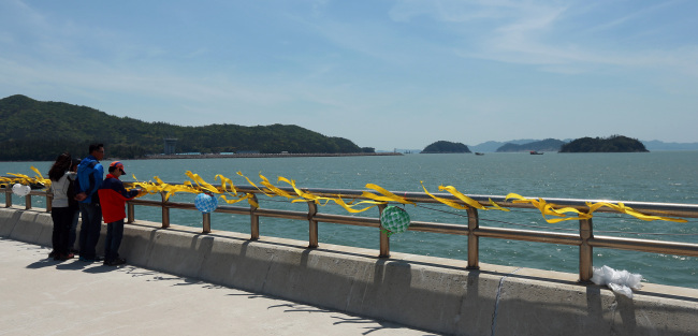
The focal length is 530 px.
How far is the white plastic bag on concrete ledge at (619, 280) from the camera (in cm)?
420.7
